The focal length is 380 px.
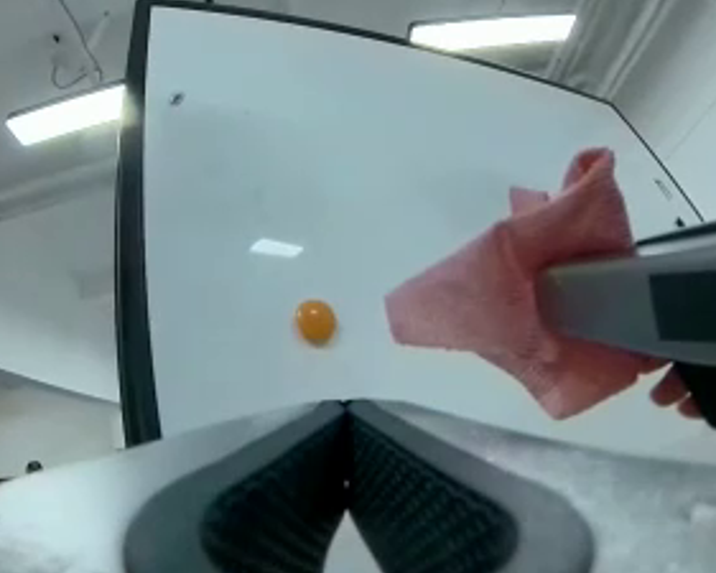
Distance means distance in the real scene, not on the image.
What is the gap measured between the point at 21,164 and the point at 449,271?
3.81m

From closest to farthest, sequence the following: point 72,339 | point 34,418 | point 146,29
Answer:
point 146,29, point 72,339, point 34,418

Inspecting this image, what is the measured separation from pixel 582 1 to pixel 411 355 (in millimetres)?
3131

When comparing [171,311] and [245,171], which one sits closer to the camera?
[171,311]

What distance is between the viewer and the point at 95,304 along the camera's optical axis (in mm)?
4419

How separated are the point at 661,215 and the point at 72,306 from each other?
5.12 metres

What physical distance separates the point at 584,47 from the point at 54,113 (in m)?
4.11

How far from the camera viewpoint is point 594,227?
12.8 cm

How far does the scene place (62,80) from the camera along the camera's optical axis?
2.04 m

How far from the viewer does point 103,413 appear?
16.521ft

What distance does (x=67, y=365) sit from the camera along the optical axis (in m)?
3.62

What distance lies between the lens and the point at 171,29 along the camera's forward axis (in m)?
0.37

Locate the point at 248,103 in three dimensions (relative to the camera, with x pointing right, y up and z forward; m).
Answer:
(-0.118, 0.194, 0.369)

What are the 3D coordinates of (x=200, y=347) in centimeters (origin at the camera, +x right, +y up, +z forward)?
(-10.5, -4.4, 25.0)

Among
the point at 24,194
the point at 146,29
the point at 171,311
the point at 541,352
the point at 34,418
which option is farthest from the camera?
the point at 34,418

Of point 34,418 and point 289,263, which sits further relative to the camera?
point 34,418

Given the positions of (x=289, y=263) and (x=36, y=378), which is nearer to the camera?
(x=289, y=263)

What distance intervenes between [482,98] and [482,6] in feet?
9.61

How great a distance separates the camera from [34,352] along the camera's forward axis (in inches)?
121.40

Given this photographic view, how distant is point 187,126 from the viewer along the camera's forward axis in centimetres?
32.3

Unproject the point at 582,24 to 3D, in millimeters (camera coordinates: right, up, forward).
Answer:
(1919, 2065, 2475)

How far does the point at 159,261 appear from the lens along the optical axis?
26.1 centimetres

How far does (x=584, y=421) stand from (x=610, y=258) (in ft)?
1.04
